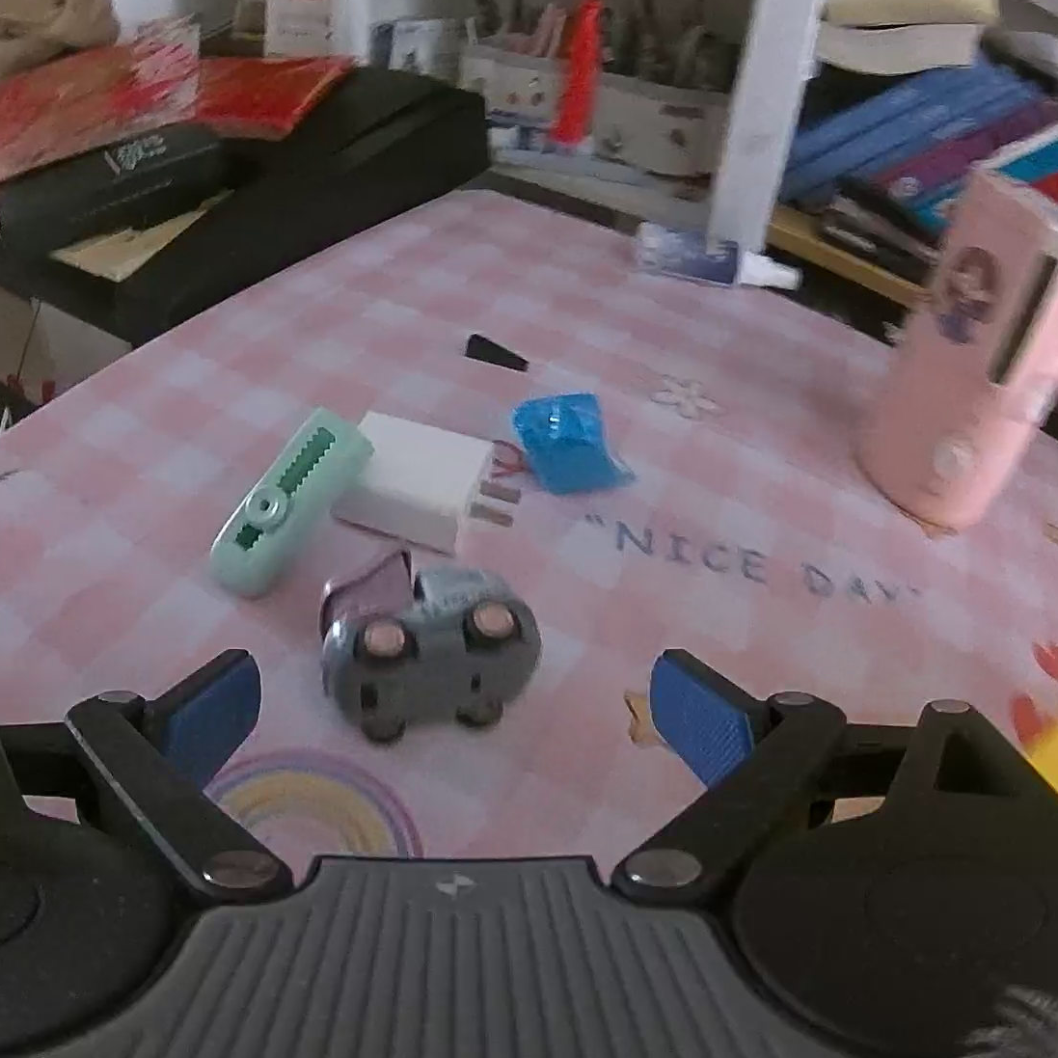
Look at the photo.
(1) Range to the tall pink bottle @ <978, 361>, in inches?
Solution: 9.9
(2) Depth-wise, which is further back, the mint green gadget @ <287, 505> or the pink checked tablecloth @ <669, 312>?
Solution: pink checked tablecloth
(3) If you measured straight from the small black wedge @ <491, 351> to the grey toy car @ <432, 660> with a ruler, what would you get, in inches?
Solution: 8.3
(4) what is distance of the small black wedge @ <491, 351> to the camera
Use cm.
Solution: 36.3
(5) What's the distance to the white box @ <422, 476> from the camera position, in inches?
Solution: 10.2
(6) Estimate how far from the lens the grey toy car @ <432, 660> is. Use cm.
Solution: 18.7
